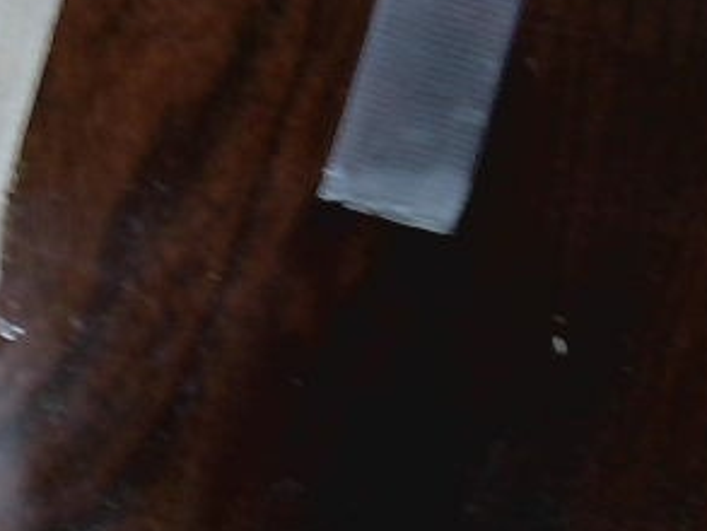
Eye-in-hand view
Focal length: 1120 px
Q1. If I'm looking through this camera, how far away is pixel (34, 370)?
A1. 23.6 cm

Q2. How far away from the viewer does pixel (264, 109) sit?
A2. 24.9 cm

Q3. i need the depth for pixel (667, 295)
A3. 26.2 cm

Q4. Pixel (143, 529) — depth?
A4. 23.7 cm

Q5. Find the distance between pixel (365, 372) and the camera.
A5. 24.9 cm

Q6. Work out how far pixel (78, 324) is from the camera's viewpoint.
A6. 23.9 cm

Q7. Estimate the camera's range to pixel (411, 286).
A7. 25.2 cm

Q8. Find the real distance, not the image one, between pixel (667, 295) and pixel (365, 372).
A8. 7.1 cm

